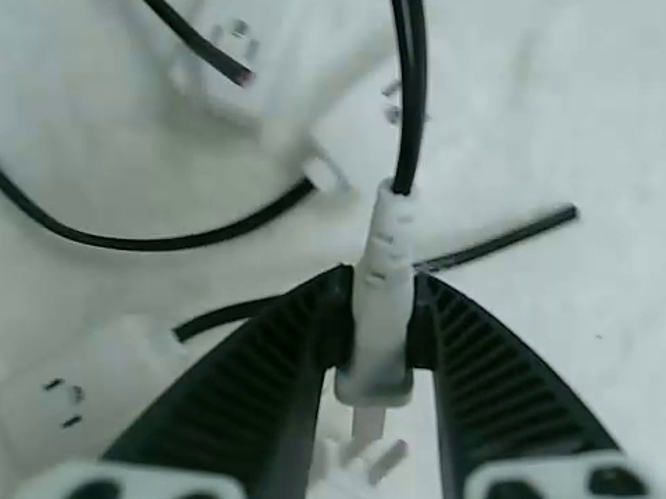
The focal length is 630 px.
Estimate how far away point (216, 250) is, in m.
0.207
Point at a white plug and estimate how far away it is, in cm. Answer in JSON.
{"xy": [61, 410], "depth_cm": 20.2}
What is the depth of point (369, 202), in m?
0.206
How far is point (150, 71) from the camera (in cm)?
21.6
